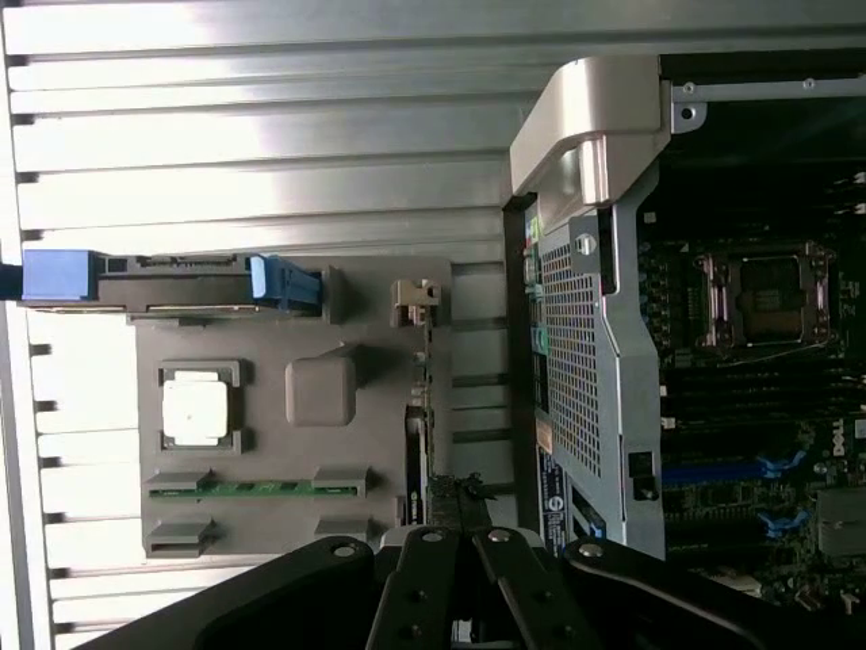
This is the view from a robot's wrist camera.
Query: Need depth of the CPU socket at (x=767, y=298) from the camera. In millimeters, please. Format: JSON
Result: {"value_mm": 364}
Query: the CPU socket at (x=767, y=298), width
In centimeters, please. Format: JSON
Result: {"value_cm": 8.5}
